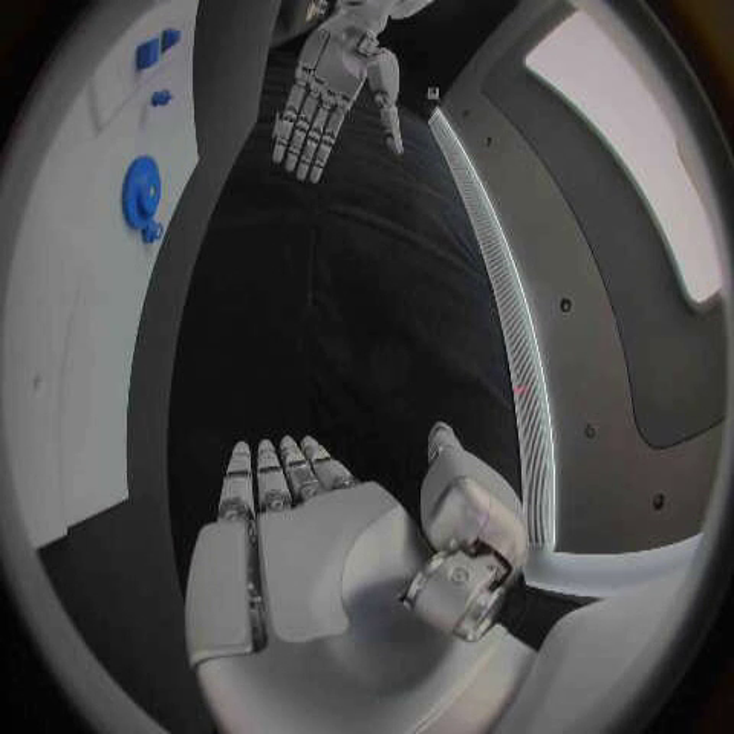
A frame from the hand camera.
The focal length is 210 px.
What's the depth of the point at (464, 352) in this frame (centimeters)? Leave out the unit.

93.7

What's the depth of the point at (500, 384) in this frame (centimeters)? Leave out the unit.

101.4

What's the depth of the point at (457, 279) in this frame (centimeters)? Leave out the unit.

107.3

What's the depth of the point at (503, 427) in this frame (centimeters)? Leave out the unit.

94.9

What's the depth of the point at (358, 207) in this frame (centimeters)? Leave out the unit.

89.7

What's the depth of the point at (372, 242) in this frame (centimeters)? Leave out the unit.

86.7

